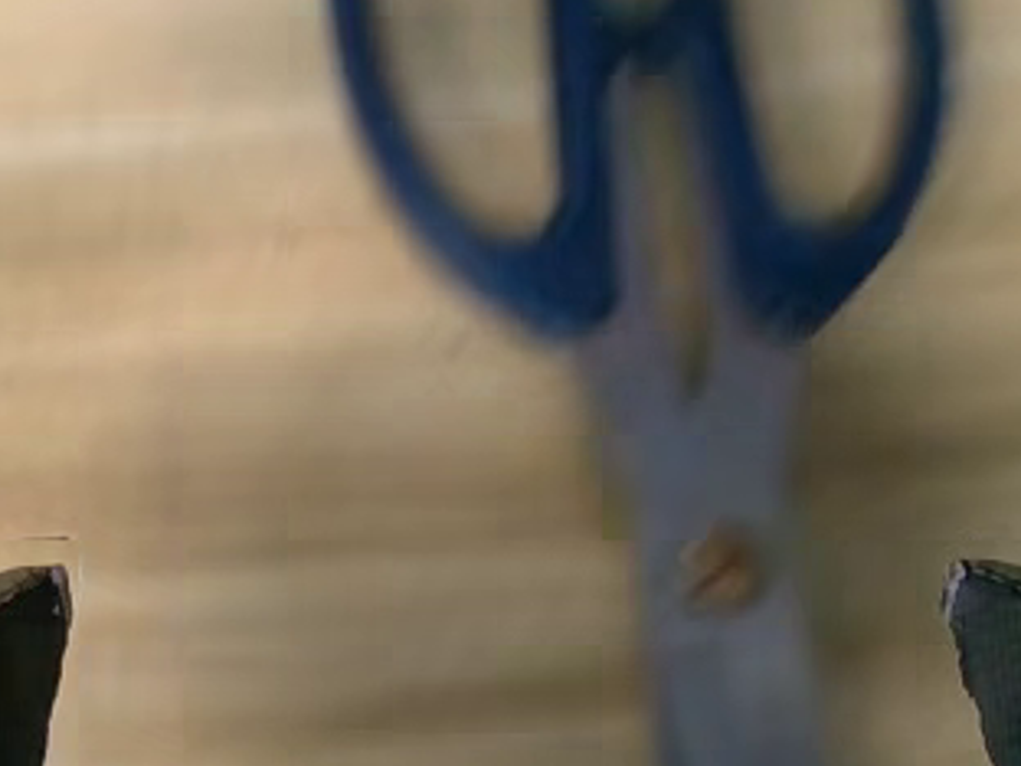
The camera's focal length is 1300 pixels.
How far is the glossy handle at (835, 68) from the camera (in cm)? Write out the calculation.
Physical span ≈ 3.4 cm
Edge pixels: (684, 76), (942, 64)
Span in the image = √((942 − 684)² + (76 − 64)²) = 258 px
Distance from the camera = focal length × physical span ÷ span in the image = 1300 × 3.4 ÷ 258 = 17.1 cm
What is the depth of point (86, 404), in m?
0.16
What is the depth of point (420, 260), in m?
0.17
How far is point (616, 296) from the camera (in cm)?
15.9
